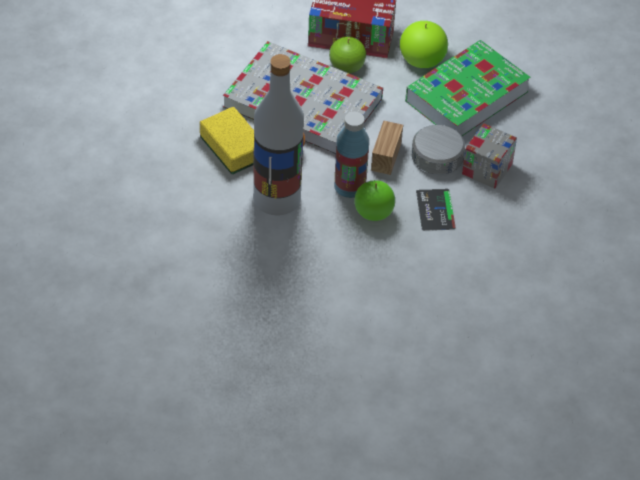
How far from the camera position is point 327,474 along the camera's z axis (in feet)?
9.39

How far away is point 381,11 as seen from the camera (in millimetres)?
3383

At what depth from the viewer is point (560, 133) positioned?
3316 millimetres

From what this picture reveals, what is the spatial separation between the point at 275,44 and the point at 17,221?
21.75 inches

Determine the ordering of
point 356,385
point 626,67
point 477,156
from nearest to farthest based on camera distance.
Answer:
1. point 356,385
2. point 477,156
3. point 626,67

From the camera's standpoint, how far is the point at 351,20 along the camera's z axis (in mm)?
3367

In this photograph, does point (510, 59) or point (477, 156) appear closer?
point (477, 156)

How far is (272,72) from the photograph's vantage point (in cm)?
298.0

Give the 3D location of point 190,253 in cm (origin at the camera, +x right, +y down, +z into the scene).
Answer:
(-20.0, 2.1, 312.1)

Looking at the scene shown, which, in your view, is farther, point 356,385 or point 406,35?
point 406,35

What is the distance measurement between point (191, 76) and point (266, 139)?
0.37 m

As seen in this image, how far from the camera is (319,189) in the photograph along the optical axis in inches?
126.67

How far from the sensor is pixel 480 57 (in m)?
3.38

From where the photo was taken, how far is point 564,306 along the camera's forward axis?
3.08 meters

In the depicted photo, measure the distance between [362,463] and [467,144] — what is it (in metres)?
0.66

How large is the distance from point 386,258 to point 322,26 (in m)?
0.48

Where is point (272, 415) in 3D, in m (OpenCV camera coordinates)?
(-0.069, 0.255, 2.926)
